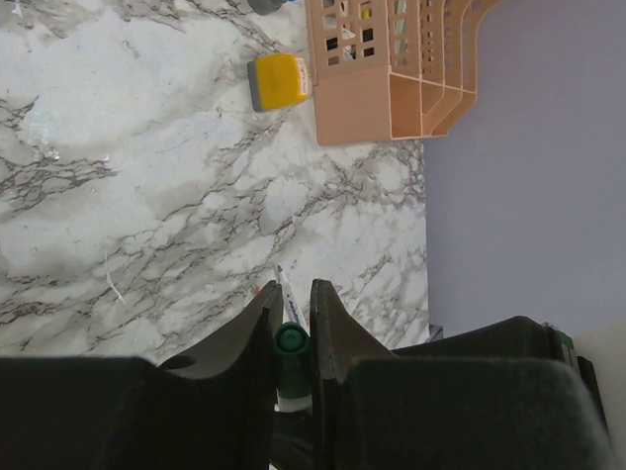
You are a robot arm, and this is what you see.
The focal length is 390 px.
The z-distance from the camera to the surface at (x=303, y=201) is 0.415 m.
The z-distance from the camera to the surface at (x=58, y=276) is 0.229 m.
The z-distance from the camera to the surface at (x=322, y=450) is 0.069 m.
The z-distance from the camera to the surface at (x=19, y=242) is 0.213 m.
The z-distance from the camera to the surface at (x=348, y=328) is 0.095 m.
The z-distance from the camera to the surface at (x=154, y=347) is 0.283 m.
